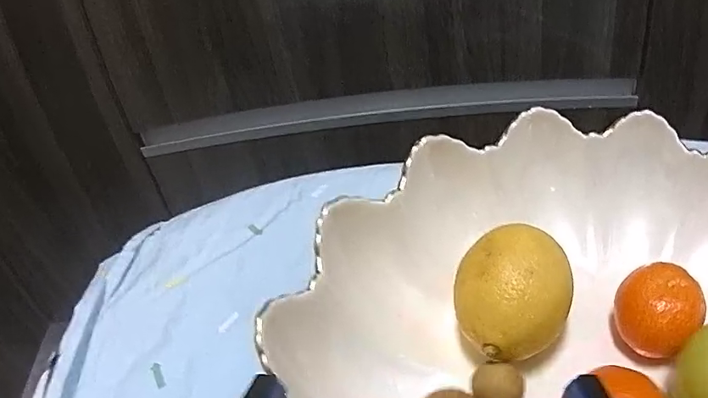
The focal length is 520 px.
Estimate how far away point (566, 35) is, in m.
0.488
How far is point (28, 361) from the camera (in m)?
0.716
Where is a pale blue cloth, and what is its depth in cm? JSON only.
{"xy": [176, 317], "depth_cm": 27.3}
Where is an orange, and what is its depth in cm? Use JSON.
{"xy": [659, 310], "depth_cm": 21.3}
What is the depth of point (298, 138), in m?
0.555
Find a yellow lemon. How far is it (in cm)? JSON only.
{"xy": [514, 290], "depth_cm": 20.7}
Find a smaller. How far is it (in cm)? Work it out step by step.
Position in the image: (498, 388)
Opposite edges: (471, 389), (524, 389)
Apparent size = 524 - 471 = 53 px
True size ~ 2.2 cm
Distance = focal length * true size / apparent size = 520 * 2.2 / 53 = 21.6 cm
